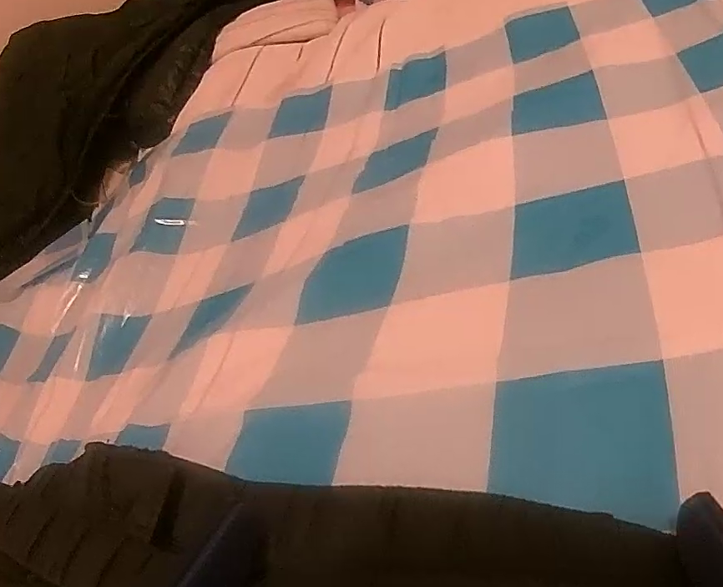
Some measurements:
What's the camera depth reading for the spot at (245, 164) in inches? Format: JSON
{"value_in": 16.9}
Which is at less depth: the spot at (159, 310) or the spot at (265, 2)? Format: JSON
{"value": "spot at (159, 310)"}
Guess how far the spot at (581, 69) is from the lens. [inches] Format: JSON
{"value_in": 11.5}
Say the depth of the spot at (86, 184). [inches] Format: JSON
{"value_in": 24.1}
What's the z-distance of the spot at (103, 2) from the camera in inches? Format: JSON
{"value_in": 33.5}
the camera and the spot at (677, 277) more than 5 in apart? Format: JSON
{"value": true}
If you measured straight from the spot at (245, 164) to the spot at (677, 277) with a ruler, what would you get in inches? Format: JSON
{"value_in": 14.2}
